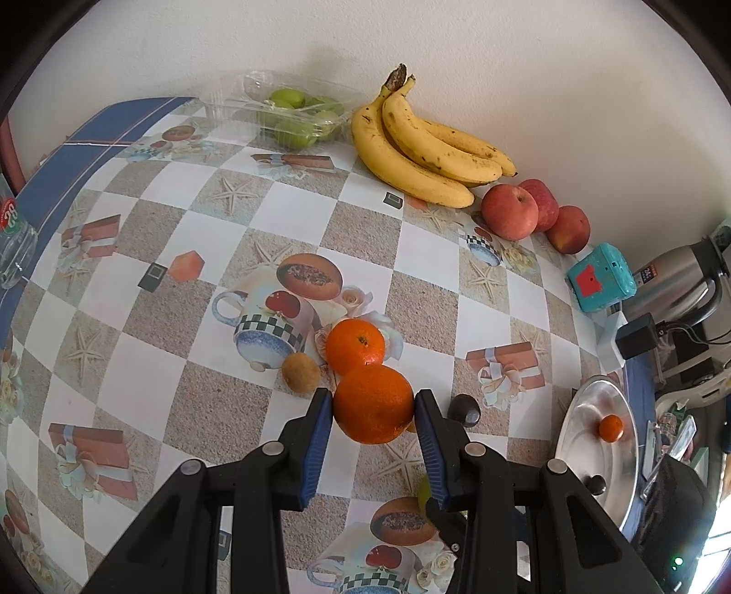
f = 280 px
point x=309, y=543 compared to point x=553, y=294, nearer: point x=309, y=543
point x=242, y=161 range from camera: 24 centimetres
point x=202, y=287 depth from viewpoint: 19 centimetres
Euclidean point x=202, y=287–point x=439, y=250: 22 centimetres
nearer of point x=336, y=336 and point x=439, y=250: point x=336, y=336
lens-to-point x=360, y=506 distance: 16 centimetres
